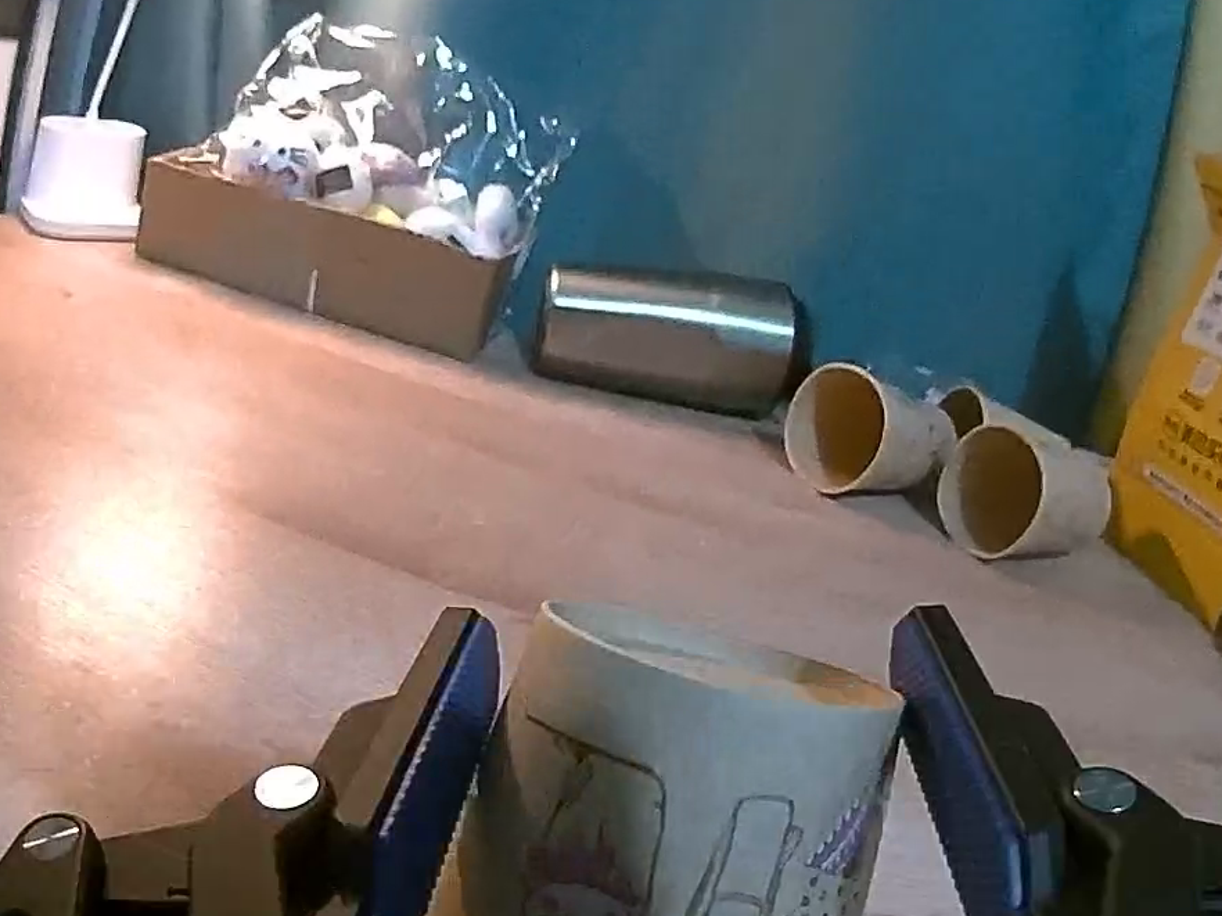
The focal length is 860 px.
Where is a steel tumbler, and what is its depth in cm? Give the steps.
Pixel: (672, 331)
Edge pixels: (538, 319), (805, 356)
Size in the image = √((805 - 538)² + (356 - 319)²) = 270 px
Actual size ≈ 16.3 cm
Depth = focal length · actual size / size in the image = 860 · 16.3 / 270 = 51.9 cm
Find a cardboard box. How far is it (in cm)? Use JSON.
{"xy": [319, 269], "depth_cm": 48.2}
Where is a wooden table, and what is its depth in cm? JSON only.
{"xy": [153, 491], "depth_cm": 25.6}
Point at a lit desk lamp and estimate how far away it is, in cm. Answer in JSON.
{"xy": [83, 172], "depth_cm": 48.6}
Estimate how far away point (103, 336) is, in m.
0.353
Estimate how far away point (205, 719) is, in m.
0.175
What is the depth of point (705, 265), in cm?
60.0
